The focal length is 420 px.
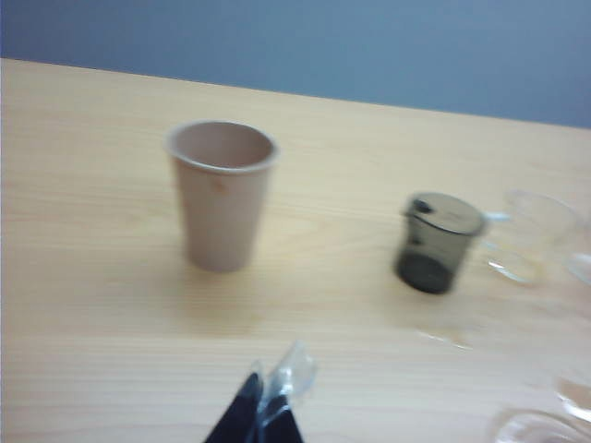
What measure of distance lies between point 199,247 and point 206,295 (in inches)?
1.36

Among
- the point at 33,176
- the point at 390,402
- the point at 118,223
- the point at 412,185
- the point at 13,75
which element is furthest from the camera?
the point at 13,75

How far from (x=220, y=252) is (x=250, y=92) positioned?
430 millimetres

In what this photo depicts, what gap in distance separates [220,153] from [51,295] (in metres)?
0.147

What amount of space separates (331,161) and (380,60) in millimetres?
270

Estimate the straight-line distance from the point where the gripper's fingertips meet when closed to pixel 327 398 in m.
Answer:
0.161

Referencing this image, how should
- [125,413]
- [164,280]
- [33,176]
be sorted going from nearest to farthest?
[125,413], [164,280], [33,176]

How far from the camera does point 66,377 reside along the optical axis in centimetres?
22.6

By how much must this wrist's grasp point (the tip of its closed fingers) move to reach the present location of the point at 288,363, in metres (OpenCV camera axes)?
(0.000, 0.048, 0.162)

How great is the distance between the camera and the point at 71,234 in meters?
0.320

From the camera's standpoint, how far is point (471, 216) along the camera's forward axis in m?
0.334

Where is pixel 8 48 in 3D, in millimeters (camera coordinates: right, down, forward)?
(-425, -252, 603)

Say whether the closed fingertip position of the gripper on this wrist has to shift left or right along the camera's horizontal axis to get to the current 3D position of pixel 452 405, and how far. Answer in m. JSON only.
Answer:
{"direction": "right", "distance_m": 0.098}

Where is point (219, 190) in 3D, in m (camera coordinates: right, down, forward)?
(-0.053, -0.020, 0.262)

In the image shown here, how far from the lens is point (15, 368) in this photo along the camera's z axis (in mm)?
225

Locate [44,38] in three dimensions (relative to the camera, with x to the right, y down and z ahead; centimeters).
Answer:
(-37.1, -26.5, 60.3)

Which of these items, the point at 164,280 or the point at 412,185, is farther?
the point at 412,185

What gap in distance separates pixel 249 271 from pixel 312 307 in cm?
5.7

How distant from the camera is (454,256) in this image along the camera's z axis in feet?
1.018

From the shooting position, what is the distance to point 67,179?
380mm

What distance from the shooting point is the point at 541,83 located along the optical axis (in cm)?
73.3

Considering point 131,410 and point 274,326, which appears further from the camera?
point 274,326

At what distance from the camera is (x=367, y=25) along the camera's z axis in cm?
64.4

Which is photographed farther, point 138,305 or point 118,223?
point 118,223

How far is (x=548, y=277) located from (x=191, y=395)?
32.0 centimetres

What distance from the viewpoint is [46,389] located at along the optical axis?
0.219 m

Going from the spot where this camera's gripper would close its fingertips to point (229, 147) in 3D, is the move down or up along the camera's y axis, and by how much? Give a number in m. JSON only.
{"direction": "up", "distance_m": 0.094}
